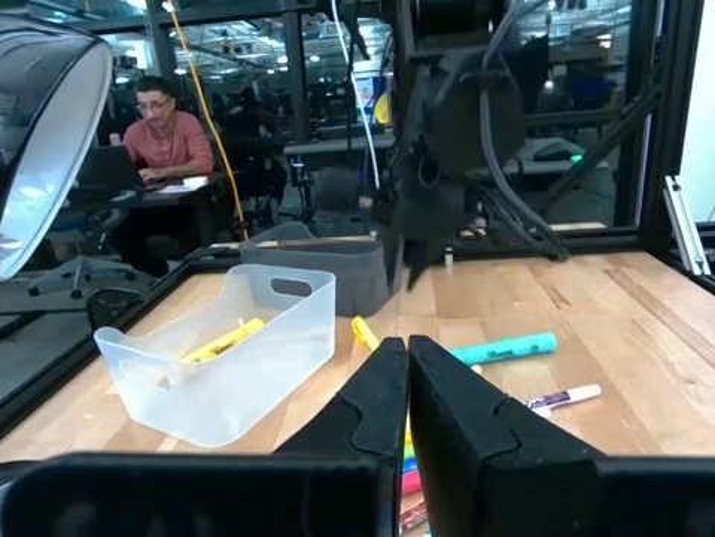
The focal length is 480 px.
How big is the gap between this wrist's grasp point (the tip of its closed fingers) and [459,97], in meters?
0.26

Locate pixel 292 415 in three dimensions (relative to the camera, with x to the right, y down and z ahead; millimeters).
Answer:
(-55, 125, 412)

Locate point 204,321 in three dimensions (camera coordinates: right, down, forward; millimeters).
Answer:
(-169, 59, 536)

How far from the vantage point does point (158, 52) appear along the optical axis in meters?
3.40

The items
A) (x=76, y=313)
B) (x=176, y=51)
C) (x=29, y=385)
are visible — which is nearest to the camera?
(x=29, y=385)

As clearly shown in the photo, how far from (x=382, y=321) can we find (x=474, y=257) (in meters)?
0.25

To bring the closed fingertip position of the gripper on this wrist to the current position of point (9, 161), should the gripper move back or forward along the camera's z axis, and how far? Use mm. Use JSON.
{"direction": "forward", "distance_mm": 90}

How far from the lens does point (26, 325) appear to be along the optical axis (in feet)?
9.51

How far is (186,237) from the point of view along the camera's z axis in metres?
2.56

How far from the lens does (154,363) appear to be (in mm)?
364

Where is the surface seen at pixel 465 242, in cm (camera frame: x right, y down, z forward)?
(17.0, -4.1, 75.7)

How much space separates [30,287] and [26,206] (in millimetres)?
3857

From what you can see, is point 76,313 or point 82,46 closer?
point 82,46

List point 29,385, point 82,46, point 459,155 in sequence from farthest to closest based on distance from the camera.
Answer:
point 29,385
point 459,155
point 82,46

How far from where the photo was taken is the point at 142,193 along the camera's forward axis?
2150 millimetres

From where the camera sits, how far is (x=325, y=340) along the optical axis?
1.621ft

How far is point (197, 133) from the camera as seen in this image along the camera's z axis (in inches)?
99.70

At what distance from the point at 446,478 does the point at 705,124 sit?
302.4cm

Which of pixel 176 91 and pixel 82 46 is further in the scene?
pixel 176 91

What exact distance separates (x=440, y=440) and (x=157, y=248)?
317.6cm

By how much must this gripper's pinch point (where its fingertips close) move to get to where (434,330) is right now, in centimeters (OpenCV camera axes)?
(7.6, 5.0, 43.6)

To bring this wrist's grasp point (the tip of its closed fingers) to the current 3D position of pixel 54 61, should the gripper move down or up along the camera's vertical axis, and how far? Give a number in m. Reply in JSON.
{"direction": "up", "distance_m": 0.109}

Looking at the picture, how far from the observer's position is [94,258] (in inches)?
137.74

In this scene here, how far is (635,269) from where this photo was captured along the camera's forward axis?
0.67 metres

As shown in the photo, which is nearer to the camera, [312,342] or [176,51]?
[312,342]

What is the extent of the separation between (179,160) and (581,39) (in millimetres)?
2450

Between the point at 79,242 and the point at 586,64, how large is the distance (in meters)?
3.61
